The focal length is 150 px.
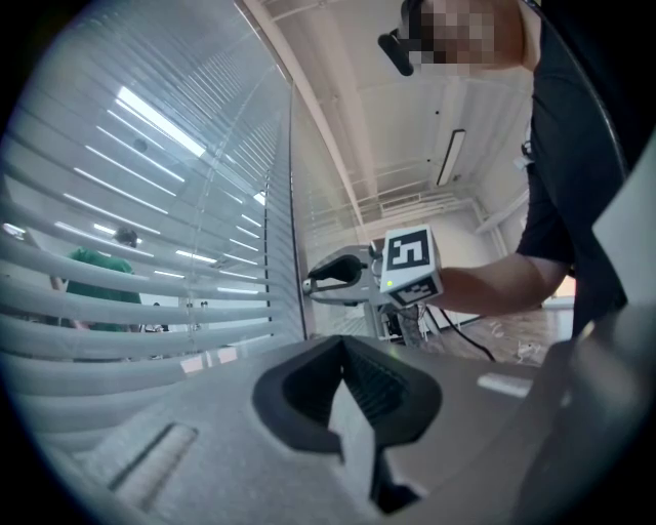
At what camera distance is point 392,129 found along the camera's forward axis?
1.989 m

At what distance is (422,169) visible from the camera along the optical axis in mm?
2794

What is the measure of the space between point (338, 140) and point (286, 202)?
103.90 inches

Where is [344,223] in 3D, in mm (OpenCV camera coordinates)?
(93, -241, 1045)

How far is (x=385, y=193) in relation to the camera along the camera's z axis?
3.346 m

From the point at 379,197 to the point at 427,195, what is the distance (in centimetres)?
116.2

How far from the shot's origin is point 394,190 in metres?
3.278

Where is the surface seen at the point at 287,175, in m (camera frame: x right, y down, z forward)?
(-0.103, -0.193, 0.330)

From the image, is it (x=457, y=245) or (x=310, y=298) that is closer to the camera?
(x=310, y=298)

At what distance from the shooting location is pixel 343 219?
1052mm

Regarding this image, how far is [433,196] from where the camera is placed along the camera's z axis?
3.127m

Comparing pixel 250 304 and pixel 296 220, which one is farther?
pixel 296 220

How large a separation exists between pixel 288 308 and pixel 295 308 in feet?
0.038

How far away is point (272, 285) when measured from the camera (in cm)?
22.8

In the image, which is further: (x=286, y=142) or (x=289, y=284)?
(x=286, y=142)

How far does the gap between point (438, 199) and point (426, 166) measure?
82.8cm

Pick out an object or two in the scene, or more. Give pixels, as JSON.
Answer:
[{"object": "slats", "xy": [134, 311]}]

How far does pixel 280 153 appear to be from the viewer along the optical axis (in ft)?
1.104
